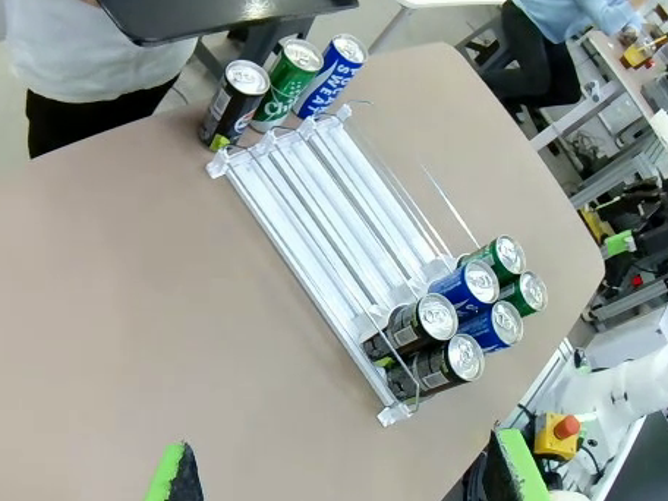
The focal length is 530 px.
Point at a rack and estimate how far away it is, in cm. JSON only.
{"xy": [340, 219], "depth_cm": 68.2}
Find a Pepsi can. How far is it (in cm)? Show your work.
Location: (470, 286)
Opposite edges: (454, 270), (482, 313)
Size in the image = √((482 − 454)² + (313 − 270)²) = 51 px
Physical size ≈ 5.7 cm
Distance = focal length × physical size / size in the image = 530 × 5.7 / 51 = 59.2 cm
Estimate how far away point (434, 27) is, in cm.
272.3
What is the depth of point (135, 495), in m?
0.462
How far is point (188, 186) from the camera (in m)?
0.603
